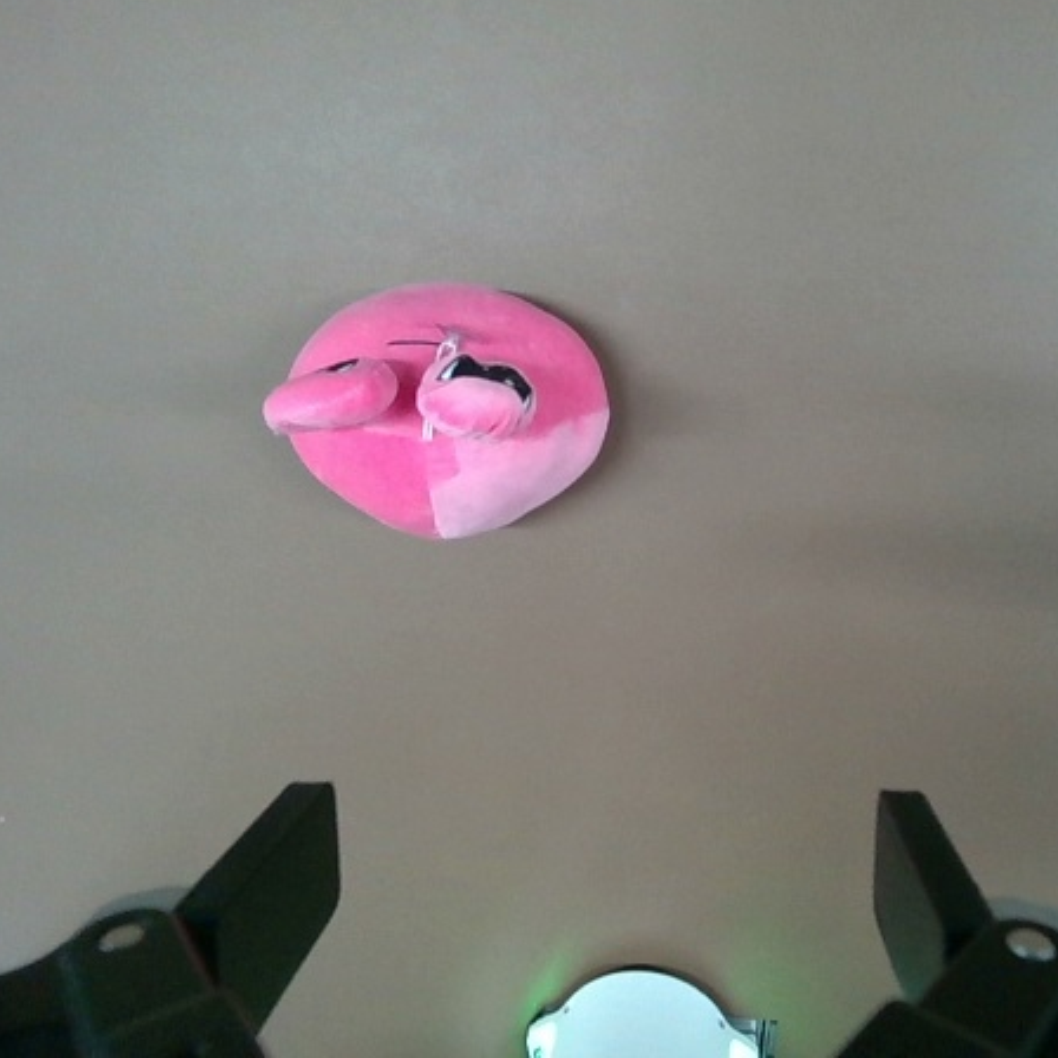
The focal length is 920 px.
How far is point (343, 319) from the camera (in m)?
0.50
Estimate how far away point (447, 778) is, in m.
0.68
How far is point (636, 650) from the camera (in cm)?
64.3
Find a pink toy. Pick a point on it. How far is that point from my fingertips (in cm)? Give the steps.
Where the fingertips would meet: pixel (608, 847), depth ≈ 16.4 cm
Pink toy: pixel (440, 407), depth ≈ 42.6 cm
Ahead = object depth - fingertip depth = 42.6 - 16.4 = 26.2 cm
Right of the fingertips ≈ -9.5 cm
Down from the fingertips ≈ -10.6 cm
Straight-line distance = √(ahead² + right² + down²) = √(26.2² + (-9.5)² + (-10.6)²) = 29.8 cm
